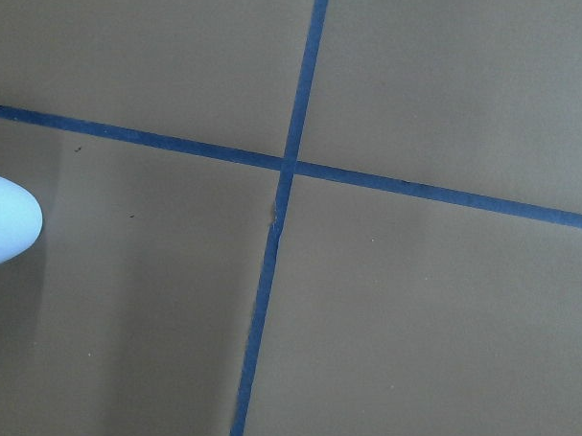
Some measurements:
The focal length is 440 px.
Input: Can you tell how far the spot at column 310, row 78 is from the camera?
A: 57 centimeters
B: 33 centimeters
C: 99 centimeters
D: 19 centimeters
Output: B
Input: Can you tell how far the spot at column 374, row 195 is from the camera?
A: 126 centimeters
B: 17 centimeters
C: 33 centimeters
D: 65 centimeters
Output: C
Input: Can you tell how far the spot at column 359, row 55 is from the camera?
A: 33 centimeters
B: 8 centimeters
C: 16 centimeters
Output: A
